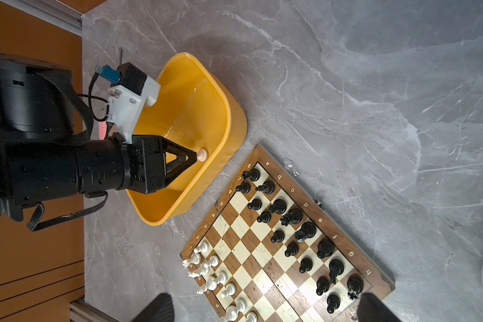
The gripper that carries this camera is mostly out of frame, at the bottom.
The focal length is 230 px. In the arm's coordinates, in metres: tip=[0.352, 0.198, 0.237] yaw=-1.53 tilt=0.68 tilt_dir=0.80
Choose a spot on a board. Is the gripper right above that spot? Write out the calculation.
Board: at (275, 290)
Where the gripper would land: (346, 218)
Error right in the image: about -0.093 m
Error up in the image: about -0.100 m
Image right, in the arm's axes = (cos(yaw), sin(yaw)) = (cos(-1.53), sin(-1.53)) = (0.041, -0.999)
Image up, in the arm's axes = (-sin(yaw), cos(yaw)) = (0.999, 0.041)
Move = error right * image right + error up * image up = -0.093 * (0.041, -0.999) + (-0.100) * (0.999, 0.041) = (-0.104, 0.089) m
Target = tip + move = (0.352, 0.198) + (-0.104, 0.089) = (0.248, 0.287) m
Distance to move = sqrt((-0.104)^2 + 0.089^2) = 0.137 m
Lined up (within 0.02 m)? 0.137 >= 0.02, so no
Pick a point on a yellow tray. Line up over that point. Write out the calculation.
Yellow tray: at (197, 114)
Where the gripper would land: (346, 218)
Error right in the image: about -0.249 m
Error up in the image: about 0.153 m
Image right, in the arm's axes = (cos(yaw), sin(yaw)) = (cos(-1.53), sin(-1.53)) = (0.041, -0.999)
Image up, in the arm's axes = (-sin(yaw), cos(yaw)) = (0.999, 0.041)
Move = error right * image right + error up * image up = -0.249 * (0.041, -0.999) + 0.153 * (0.999, 0.041) = (0.143, 0.255) m
Target = tip + move = (0.352, 0.198) + (0.143, 0.255) = (0.495, 0.453) m
Distance to move = sqrt(0.143^2 + 0.255^2) = 0.292 m
Lined up before moving (within 0.02 m)? 0.292 >= 0.02, so no
